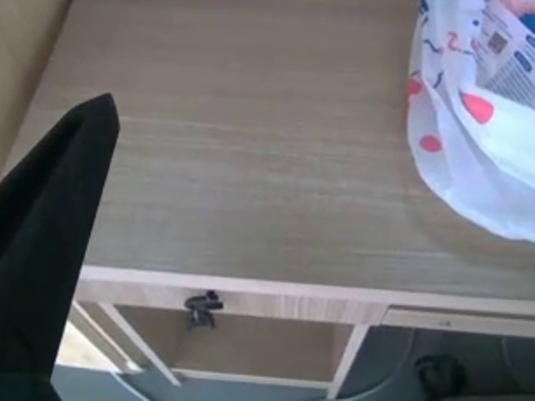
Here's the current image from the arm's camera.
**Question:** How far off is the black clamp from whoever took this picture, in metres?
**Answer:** about 0.464 m

